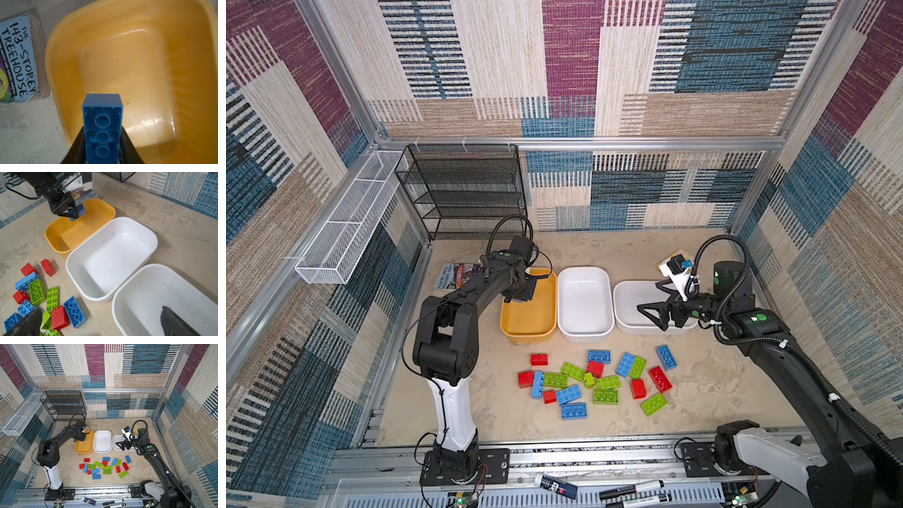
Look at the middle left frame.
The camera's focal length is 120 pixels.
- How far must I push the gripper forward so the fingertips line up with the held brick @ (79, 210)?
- 0.358 m.
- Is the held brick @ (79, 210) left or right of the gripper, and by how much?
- Left: 0.067 m.
